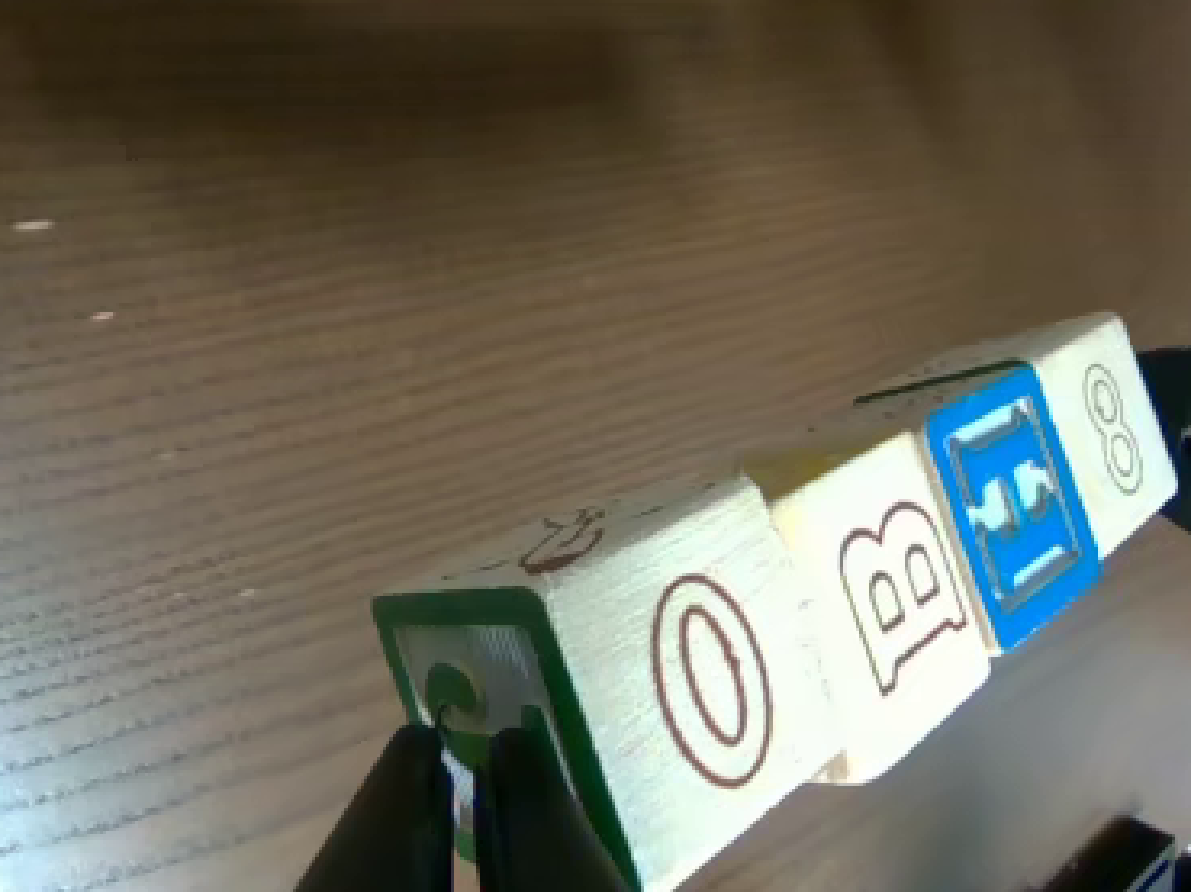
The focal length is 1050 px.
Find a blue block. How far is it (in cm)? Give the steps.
Location: (1015, 503)
Edge pixels: (975, 394), (1052, 612)
Size in the image = sqrt((1052 - 975)^2 + (612 - 394)^2) = 231 px
Physical size: about 2.8 cm
Depth = focal length * physical size / size in the image = 1050 * 2.8 / 231 = 12.7 cm
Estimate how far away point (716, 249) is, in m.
0.260
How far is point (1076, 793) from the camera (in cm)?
46.8
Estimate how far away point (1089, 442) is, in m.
0.137
